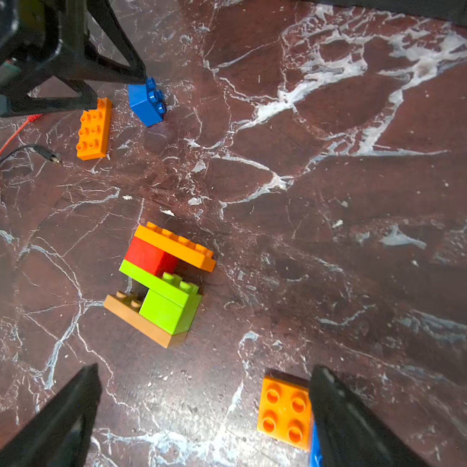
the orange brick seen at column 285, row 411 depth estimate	17.3cm
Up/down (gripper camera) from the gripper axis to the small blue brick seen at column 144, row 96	up
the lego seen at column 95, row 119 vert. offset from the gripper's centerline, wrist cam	up 6.0cm
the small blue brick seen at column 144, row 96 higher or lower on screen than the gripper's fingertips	higher
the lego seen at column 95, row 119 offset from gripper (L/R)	left 11.8cm
